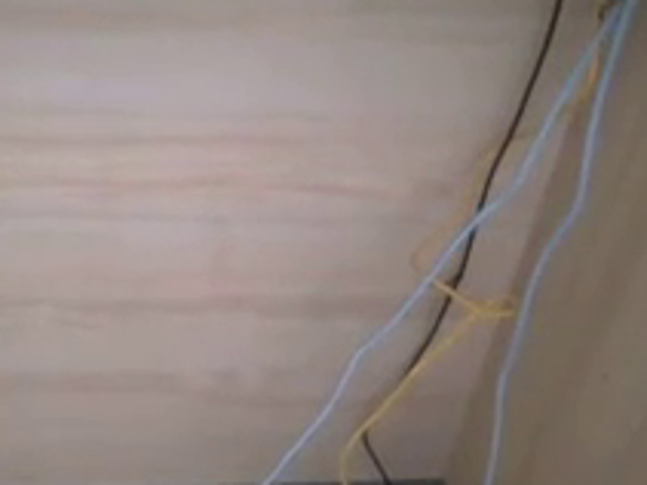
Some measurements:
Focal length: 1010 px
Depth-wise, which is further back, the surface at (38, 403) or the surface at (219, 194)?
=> The surface at (38, 403)
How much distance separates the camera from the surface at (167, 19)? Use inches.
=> Approx. 30.6 inches
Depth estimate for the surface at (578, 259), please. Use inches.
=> Approx. 34.4 inches
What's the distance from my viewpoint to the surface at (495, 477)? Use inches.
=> Approx. 41.2 inches
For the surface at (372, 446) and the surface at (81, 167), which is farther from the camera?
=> The surface at (372, 446)
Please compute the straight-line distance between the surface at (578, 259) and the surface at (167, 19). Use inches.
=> Approx. 15.3 inches
